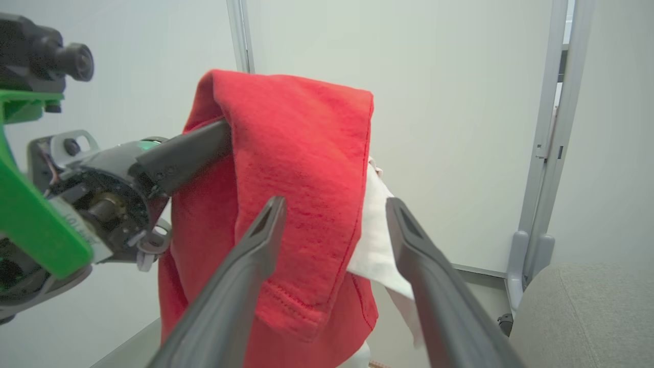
What's the 3D distance pixel x=451, y=115 to pixel x=371, y=68, in centimetres? Leave out the unit.
29.0

Between pixel x=53, y=201 and pixel x=371, y=68, what's closest to the camera?
pixel x=53, y=201

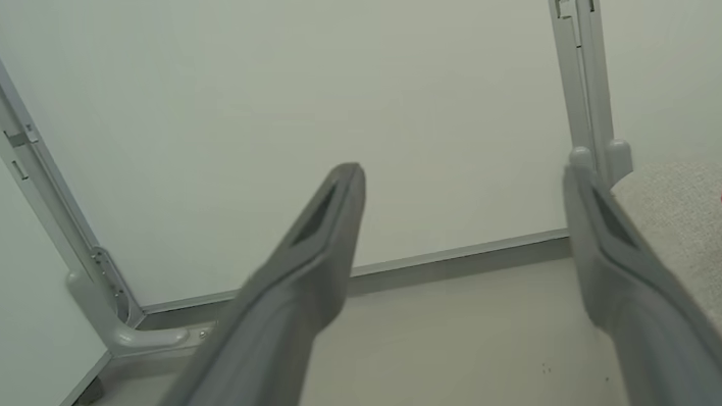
What's the 3D distance pixel x=291, y=94 to pixel x=318, y=90, in centimetres? Leave out the unit.
5.0

Between pixel x=449, y=337 and pixel x=59, y=161, what's closest to the camera?
pixel x=449, y=337

